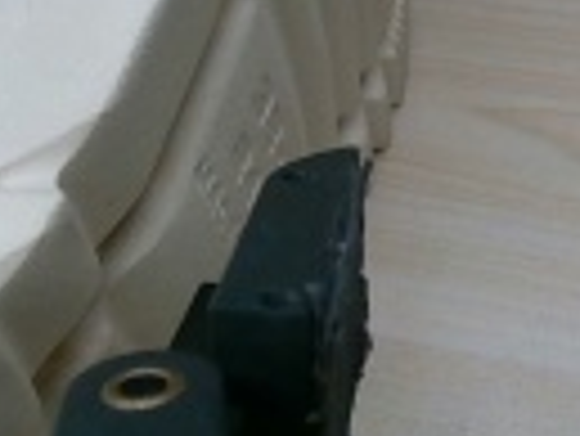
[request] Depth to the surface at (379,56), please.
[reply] 21.8 centimeters.
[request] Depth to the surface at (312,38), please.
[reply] 17.1 centimeters.
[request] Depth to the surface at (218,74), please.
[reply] 13.7 centimeters.
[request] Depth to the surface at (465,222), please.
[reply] 21.4 centimeters.
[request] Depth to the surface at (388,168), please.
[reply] 22.7 centimeters.
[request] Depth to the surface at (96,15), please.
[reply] 11.5 centimeters.
